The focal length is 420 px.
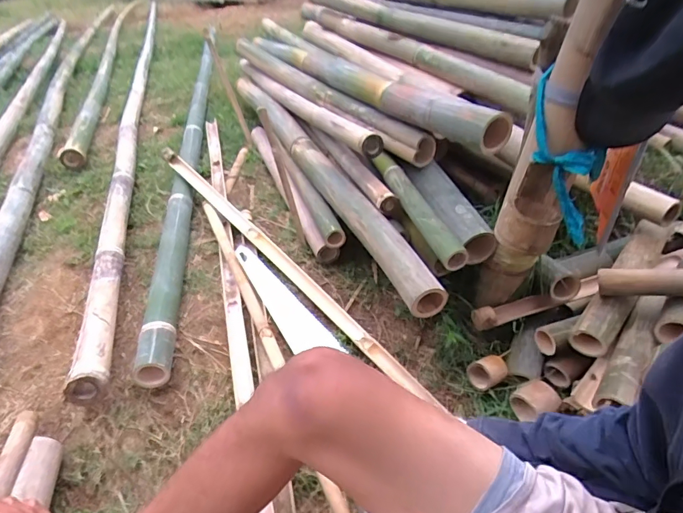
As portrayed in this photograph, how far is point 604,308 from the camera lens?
803 mm

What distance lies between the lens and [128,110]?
6.382 ft

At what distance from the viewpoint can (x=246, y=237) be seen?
3.698 ft

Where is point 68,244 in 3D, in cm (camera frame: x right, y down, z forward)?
(-78.7, -3.4, 122.4)

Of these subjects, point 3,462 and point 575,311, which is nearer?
point 3,462

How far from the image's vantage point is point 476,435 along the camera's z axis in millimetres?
461

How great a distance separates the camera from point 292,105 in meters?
1.46

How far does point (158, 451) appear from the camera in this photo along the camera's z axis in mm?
766

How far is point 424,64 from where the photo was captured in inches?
53.27

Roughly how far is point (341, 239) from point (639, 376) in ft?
1.99

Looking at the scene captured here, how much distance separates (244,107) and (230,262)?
105.4 cm

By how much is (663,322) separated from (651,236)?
10.31 inches

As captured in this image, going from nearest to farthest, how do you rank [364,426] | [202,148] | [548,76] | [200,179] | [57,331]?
1. [364,426]
2. [548,76]
3. [57,331]
4. [200,179]
5. [202,148]

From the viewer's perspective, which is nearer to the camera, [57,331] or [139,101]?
[57,331]

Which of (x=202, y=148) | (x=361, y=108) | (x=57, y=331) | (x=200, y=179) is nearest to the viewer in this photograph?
(x=57, y=331)

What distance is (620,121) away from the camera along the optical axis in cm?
56.0

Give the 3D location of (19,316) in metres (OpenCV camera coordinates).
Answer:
(-0.763, 0.141, 1.006)

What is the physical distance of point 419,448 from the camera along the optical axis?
0.41 m

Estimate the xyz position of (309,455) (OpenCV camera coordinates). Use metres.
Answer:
(-0.032, 0.201, 0.431)

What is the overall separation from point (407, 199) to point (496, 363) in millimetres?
381

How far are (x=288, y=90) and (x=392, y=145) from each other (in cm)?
64.1

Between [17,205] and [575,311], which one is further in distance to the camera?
[17,205]

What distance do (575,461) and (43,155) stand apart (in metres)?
1.88
